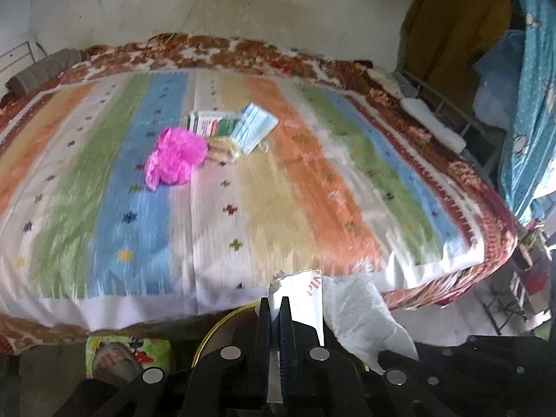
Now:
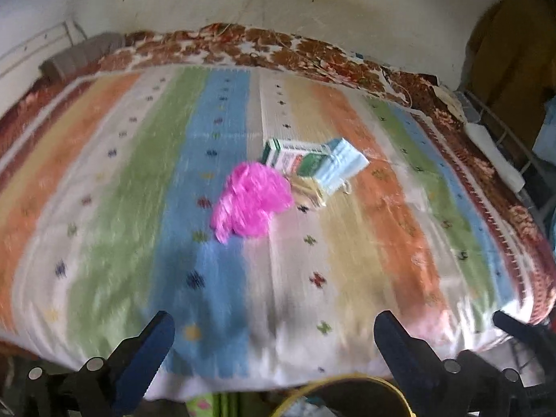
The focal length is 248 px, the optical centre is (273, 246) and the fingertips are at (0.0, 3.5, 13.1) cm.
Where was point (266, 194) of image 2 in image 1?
[184, 147]
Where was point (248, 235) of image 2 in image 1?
[172, 182]
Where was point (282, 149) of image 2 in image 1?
[200, 118]
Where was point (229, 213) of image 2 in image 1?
[155, 164]
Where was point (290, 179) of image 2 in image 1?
[209, 140]
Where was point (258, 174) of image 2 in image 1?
[179, 135]
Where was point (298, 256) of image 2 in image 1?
[214, 194]
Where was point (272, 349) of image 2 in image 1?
[190, 263]
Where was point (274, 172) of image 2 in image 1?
[194, 135]
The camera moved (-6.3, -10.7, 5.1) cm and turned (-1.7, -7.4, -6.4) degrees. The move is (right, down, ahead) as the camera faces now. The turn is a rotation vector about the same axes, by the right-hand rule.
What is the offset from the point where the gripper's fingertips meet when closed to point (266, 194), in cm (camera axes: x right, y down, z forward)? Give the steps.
In image 1: (184, 147)
Lens distortion: too large to triangulate
Depth by eye: about 28.9 cm
Right of the camera: about -0.9 cm
Down from the camera: about -6.2 cm
From the fingertips = (right, down, depth) - fingertips = (-0.9, -6.2, 28.9) - (0.0, 3.5, 13.1) = (-0.9, -9.7, 15.8) cm
Would the fingertips close on that exact spot? no
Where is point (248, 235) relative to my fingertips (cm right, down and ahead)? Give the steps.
In image 1: (172, 182)
Lens distortion: too large to triangulate
Depth by eye: about 29.6 cm
Right of the camera = (x - centre x) * depth / focal length = (248 - 273) * 29.6 / 248 = -3.0 cm
Down from the camera = (y - centre y) * depth / focal length = (235 - 246) * 29.6 / 248 = -1.3 cm
From the fingertips = (right, down, depth) - fingertips = (-3.0, -1.3, 29.6) - (0.0, 3.5, 13.1) = (-3.0, -4.8, 16.5) cm
Would the fingertips close on that exact spot? no
